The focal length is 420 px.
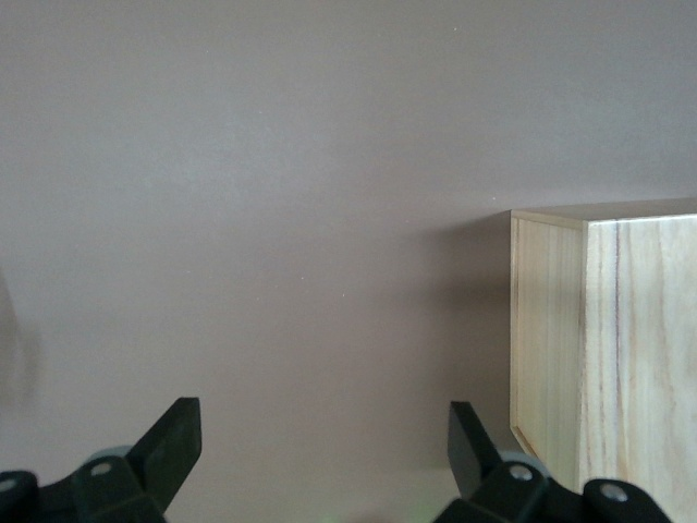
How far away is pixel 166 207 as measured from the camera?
619 mm

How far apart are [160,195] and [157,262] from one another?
0.100 meters

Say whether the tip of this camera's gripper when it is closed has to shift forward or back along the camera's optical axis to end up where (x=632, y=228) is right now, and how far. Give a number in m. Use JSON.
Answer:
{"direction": "forward", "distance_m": 0.235}

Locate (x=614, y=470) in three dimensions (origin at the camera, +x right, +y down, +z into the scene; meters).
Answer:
(0.280, 0.217, 0.446)

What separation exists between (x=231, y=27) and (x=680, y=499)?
0.785 metres

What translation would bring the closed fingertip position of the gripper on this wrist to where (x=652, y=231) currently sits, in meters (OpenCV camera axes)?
(0.298, -0.095, 0.235)

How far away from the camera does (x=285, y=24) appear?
0.571m

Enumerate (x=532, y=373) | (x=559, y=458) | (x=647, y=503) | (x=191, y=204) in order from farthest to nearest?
(x=191, y=204), (x=532, y=373), (x=559, y=458), (x=647, y=503)

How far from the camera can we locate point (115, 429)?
68.5cm

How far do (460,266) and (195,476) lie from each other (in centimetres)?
55.1

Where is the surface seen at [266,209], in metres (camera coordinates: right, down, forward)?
(-0.125, -0.082, 0.616)

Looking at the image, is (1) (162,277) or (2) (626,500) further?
(1) (162,277)

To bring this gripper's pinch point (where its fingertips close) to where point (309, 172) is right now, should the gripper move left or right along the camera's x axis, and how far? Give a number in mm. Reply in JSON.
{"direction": "left", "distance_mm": 50}

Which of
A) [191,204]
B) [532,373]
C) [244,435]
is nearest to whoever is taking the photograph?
[532,373]

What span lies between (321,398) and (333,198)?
311mm

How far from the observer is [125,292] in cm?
64.4

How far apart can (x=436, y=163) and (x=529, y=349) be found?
287 millimetres

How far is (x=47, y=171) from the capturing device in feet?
2.014

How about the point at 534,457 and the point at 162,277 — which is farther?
the point at 162,277

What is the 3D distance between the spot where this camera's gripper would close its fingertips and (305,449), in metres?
0.572

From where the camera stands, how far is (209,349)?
656 mm

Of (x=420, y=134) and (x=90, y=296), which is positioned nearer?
(x=420, y=134)

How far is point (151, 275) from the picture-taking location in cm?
63.8

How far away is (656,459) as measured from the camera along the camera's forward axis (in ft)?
1.452

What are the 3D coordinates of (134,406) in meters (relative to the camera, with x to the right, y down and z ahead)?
(-0.351, 0.227, 0.677)

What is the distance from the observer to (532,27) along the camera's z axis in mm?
565

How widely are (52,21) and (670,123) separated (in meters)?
0.866
